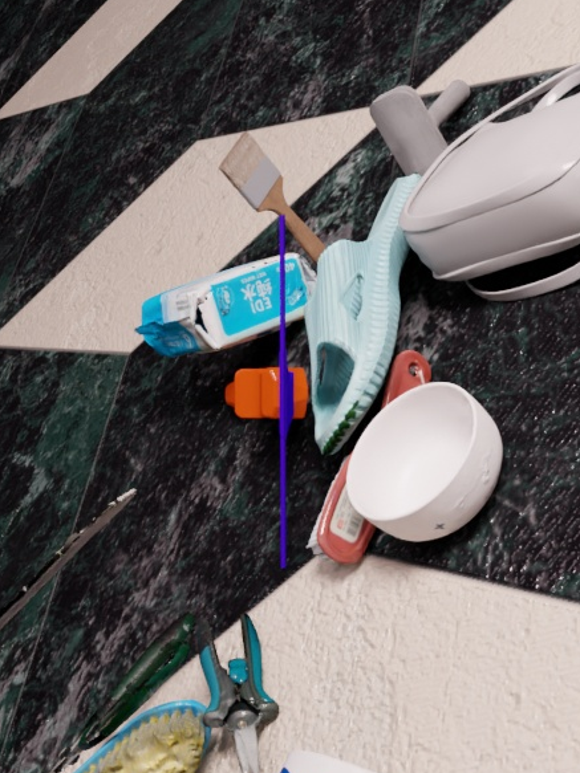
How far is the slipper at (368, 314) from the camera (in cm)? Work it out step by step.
Edges: (416, 174), (324, 453)
Actual size across the view: about 22.1 cm
Size in pixels = sqrt((416 - 324)^2 + (453 - 174)^2) = 294 px
Focal length: about 1220 px
Distance from the camera = focal length * actual size / size in pixels = 1220 * 22.1 / 294 = 91.7 cm
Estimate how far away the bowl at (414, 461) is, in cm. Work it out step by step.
Edges: (426, 382), (426, 541)
Actual size across the view: about 10.3 cm
Size in pixels = 541 - 382 = 159 px
Distance from the camera = focal length * actual size / size in pixels = 1220 * 10.3 / 159 = 79.0 cm
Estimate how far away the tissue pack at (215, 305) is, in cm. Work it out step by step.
Edges: (140, 336), (315, 275)
Actual size across the view: about 15.5 cm
Size in pixels = sqrt((315 - 140)^2 + (336 - 275)^2) = 185 px
Distance from the camera = focal length * actual size / size in pixels = 1220 * 15.5 / 185 = 102.2 cm
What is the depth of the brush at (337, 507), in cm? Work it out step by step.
Edges: (416, 351), (332, 559)
Actual size across the view: about 15.8 cm
Size in pixels = sqrt((416 - 332)^2 + (559 - 351)^2) = 224 px
Distance from the camera = focal length * actual size / size in pixels = 1220 * 15.8 / 224 = 86.1 cm
